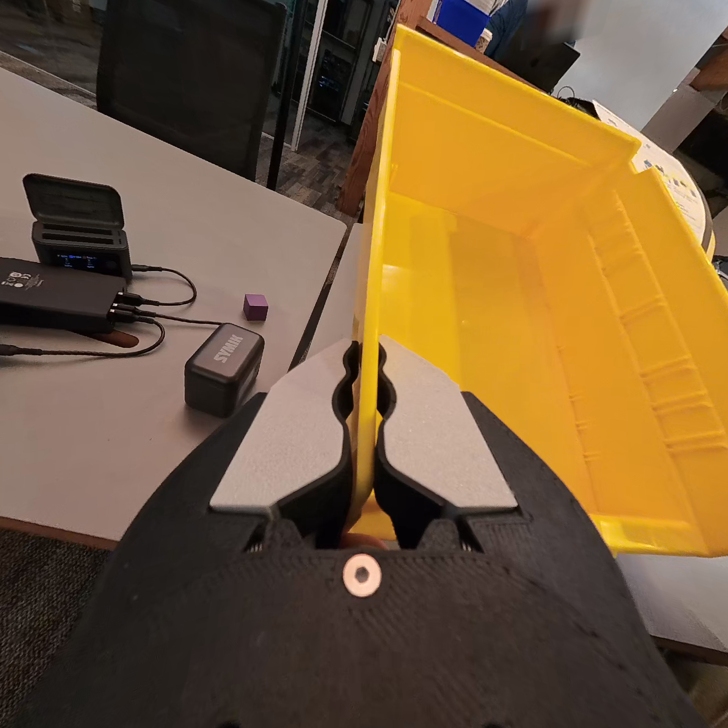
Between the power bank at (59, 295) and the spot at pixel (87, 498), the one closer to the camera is the spot at pixel (87, 498).
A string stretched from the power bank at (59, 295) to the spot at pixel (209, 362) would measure 17.2 cm.
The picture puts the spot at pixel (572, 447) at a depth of 22.1 cm.
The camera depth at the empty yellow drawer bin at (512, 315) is 26.0 cm.
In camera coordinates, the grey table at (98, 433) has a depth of 24.9 cm.
